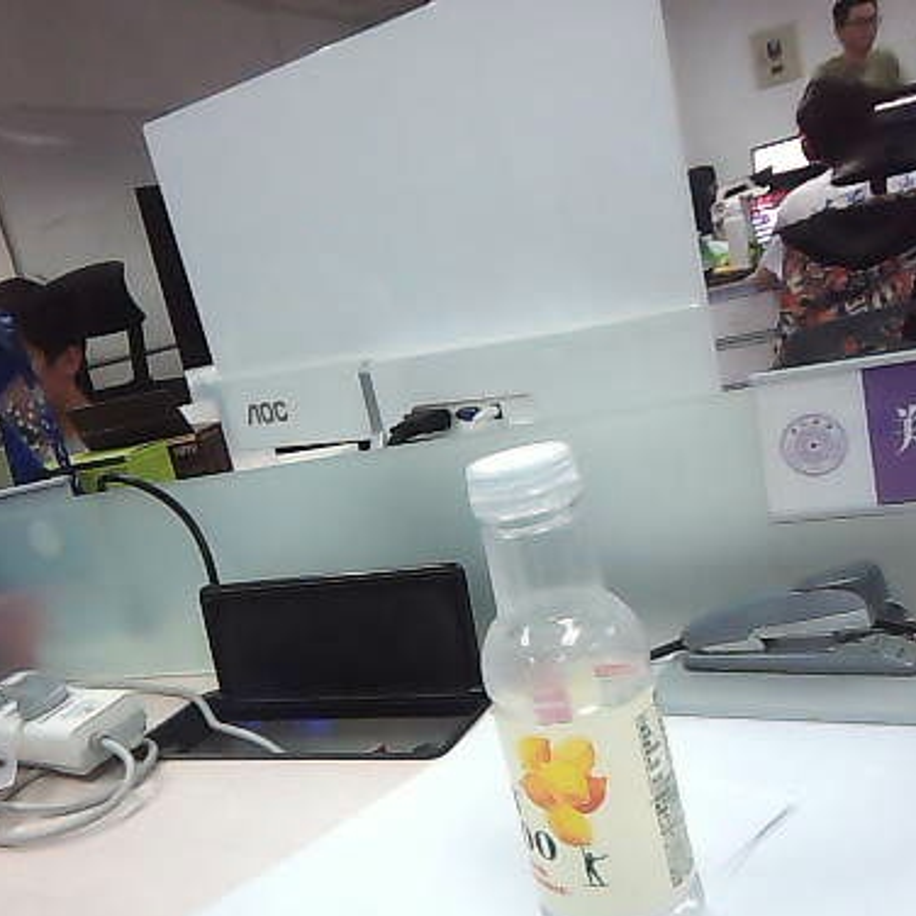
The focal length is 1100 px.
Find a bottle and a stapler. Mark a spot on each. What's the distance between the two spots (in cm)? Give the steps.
Bottle: at (566, 651), depth ≈ 39.6 cm
Stapler: at (814, 627), depth ≈ 63.1 cm
Gap across the image ≈ 17.0 cm
Depth gap = 63.1 - 39.6 = 23.5 cm
Straight-line distance = √(gap across the image² + depth gap²) = √(17.0² + 23.5²) = 29.0 cm
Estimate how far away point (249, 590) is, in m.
0.808
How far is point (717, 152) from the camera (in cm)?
545.2
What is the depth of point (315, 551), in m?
0.816
